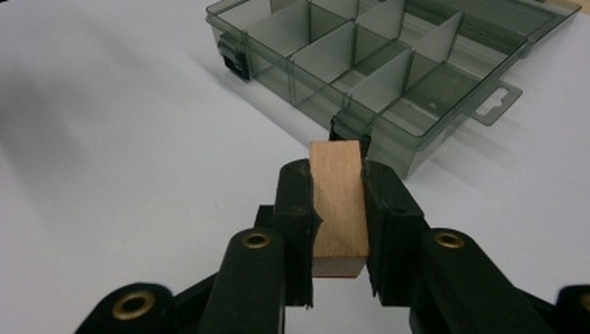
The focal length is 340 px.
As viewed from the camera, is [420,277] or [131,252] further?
[131,252]

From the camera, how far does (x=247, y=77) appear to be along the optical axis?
0.857 feet

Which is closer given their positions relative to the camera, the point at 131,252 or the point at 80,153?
the point at 131,252

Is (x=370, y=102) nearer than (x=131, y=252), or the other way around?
(x=131, y=252)

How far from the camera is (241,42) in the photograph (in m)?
0.242

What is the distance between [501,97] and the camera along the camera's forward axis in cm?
21.3

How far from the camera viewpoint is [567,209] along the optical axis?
0.187 meters

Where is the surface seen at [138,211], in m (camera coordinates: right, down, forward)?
(-0.092, 0.026, 0.200)

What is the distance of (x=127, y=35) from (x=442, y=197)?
30.6cm

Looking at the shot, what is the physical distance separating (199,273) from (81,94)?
187 millimetres

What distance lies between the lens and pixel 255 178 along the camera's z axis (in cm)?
21.0

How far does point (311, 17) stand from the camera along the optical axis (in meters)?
0.269

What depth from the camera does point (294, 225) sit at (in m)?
0.066

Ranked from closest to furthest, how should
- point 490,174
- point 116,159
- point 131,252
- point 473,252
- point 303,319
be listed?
1. point 473,252
2. point 303,319
3. point 131,252
4. point 490,174
5. point 116,159

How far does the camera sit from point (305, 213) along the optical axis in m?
0.066

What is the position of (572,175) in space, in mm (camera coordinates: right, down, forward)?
(170, 5, 201)

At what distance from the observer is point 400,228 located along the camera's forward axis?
2.72 inches

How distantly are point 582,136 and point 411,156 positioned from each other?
135 mm

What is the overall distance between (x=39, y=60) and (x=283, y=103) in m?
0.223

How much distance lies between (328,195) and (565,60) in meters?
0.300

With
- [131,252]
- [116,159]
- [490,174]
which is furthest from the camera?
[116,159]

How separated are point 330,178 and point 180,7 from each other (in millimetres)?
335

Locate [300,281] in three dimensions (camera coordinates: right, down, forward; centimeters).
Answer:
(0.1, 2.4, 7.0)
